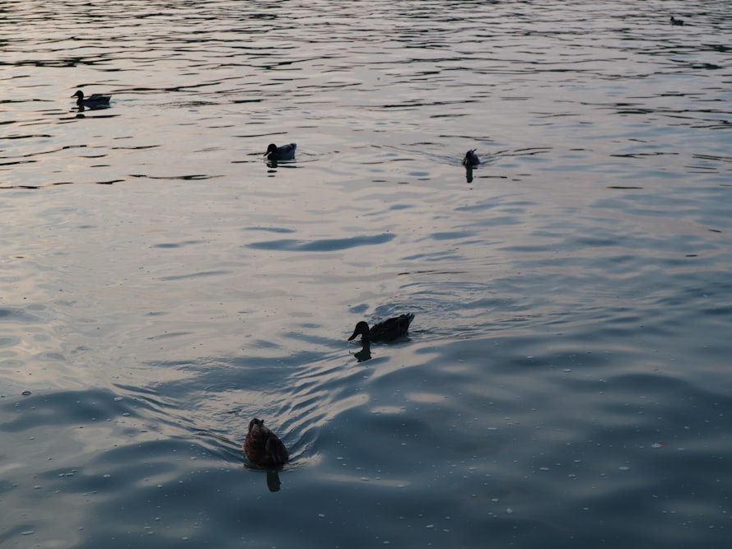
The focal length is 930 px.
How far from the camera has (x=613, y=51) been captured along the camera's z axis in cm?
3561

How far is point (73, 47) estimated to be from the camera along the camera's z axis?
126ft

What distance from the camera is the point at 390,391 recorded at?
36.0 ft

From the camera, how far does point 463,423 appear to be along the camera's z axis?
10126 millimetres

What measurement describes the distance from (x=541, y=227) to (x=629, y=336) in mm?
4732

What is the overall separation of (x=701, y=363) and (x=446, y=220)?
21.8 ft

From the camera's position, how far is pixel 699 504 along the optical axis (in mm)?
8557

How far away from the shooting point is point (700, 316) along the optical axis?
12.8 m

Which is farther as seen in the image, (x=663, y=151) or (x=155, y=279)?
(x=663, y=151)

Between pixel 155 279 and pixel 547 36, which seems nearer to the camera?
pixel 155 279

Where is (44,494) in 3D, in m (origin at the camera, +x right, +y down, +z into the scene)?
(-3.09, 2.11, 8.89)

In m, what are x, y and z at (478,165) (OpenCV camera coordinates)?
(2.50, -2.41, 20.65)

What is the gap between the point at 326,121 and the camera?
25117 millimetres

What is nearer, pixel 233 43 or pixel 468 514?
pixel 468 514

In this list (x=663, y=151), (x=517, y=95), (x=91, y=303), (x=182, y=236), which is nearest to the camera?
(x=91, y=303)

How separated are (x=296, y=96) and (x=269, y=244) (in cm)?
1328

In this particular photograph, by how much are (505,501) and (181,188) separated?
12.6 m

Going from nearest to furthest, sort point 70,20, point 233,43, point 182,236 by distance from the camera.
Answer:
point 182,236 < point 233,43 < point 70,20

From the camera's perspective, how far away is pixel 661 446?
9526 millimetres

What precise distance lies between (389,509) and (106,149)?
16644 millimetres

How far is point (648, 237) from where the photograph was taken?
627 inches

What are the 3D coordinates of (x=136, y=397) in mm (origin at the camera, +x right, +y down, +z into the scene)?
(-2663, 1422, 10744)

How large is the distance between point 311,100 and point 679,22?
892 inches
